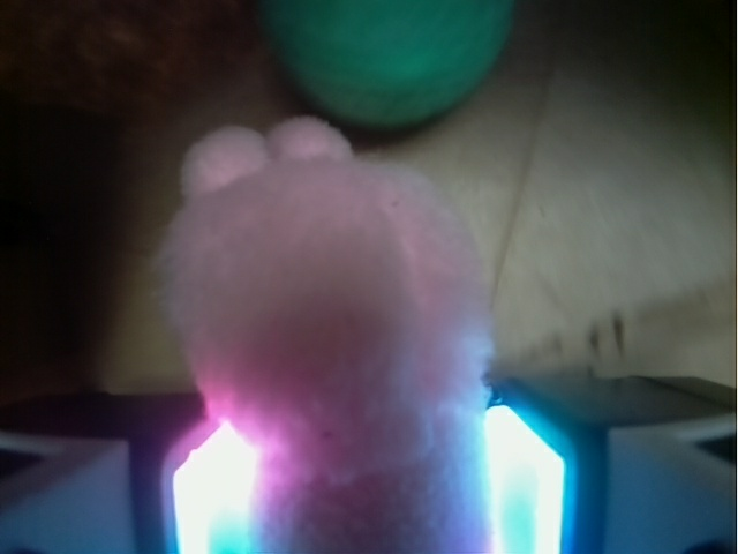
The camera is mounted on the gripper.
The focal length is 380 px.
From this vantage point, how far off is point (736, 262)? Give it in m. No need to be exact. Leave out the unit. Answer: 0.08
